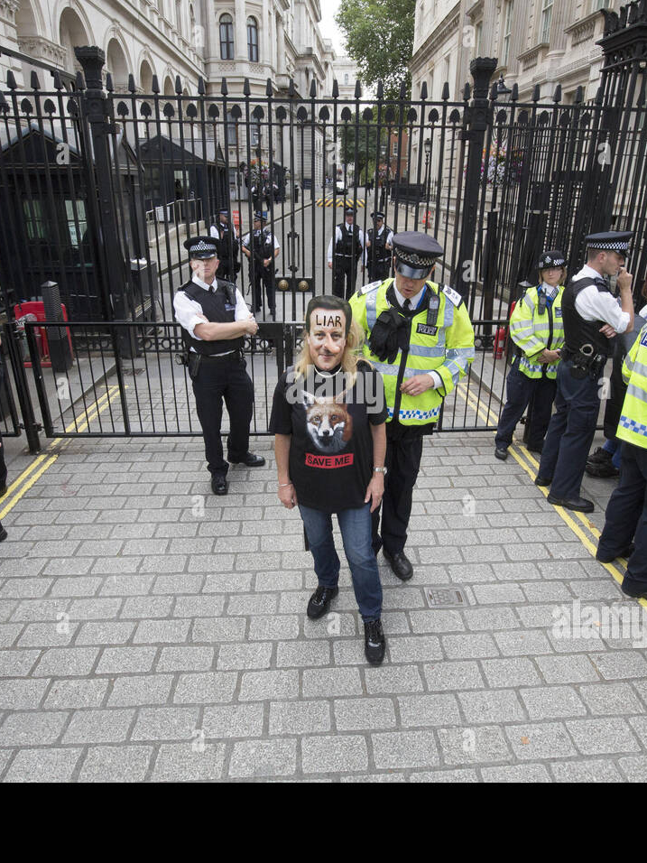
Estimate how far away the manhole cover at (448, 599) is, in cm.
389.6
